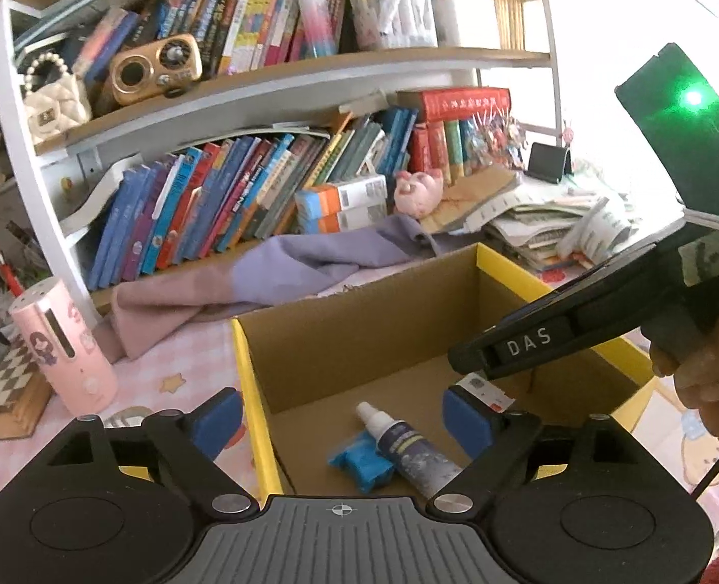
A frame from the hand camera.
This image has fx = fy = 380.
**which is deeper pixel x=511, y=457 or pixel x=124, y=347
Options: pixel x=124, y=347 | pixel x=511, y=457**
pixel x=124, y=347

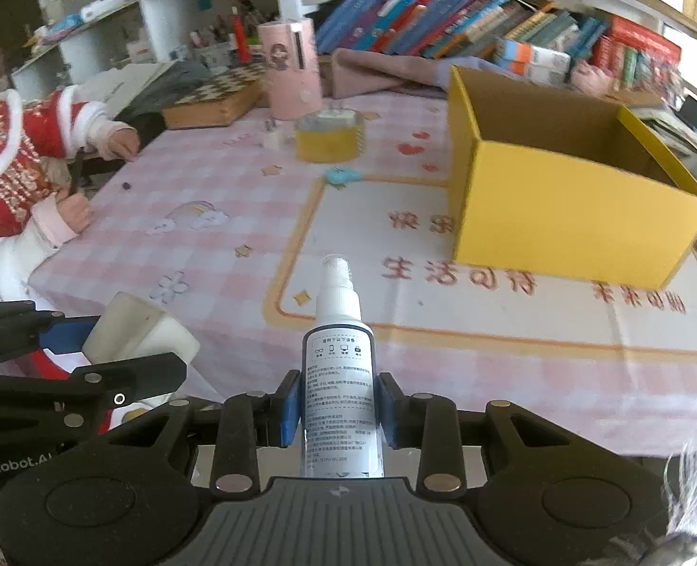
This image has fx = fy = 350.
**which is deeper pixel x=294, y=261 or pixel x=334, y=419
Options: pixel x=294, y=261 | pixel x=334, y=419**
pixel x=294, y=261

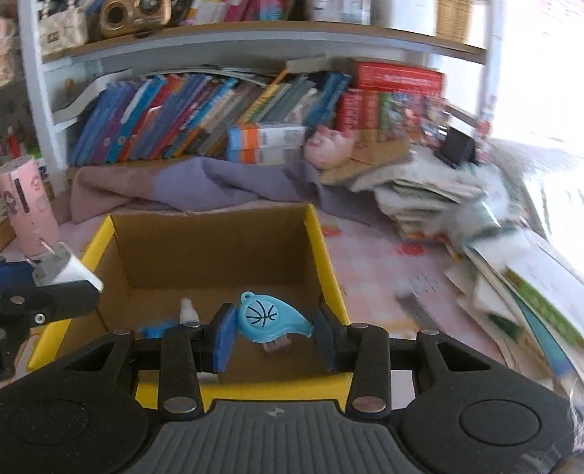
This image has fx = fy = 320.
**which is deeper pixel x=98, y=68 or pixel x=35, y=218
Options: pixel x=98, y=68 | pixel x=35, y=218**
pixel x=98, y=68

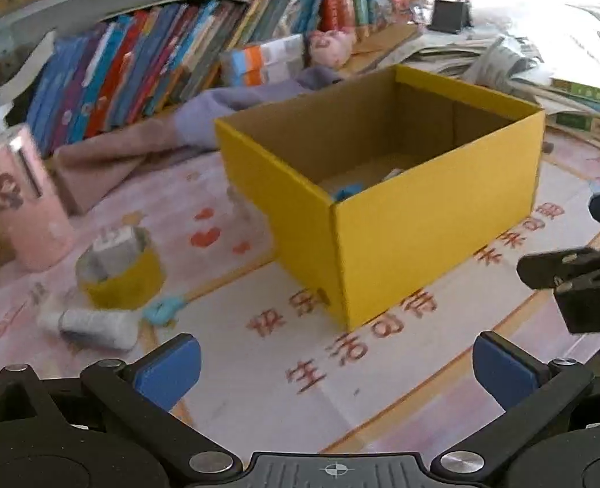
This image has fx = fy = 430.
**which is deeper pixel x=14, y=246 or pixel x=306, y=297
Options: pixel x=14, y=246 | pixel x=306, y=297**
pixel x=14, y=246

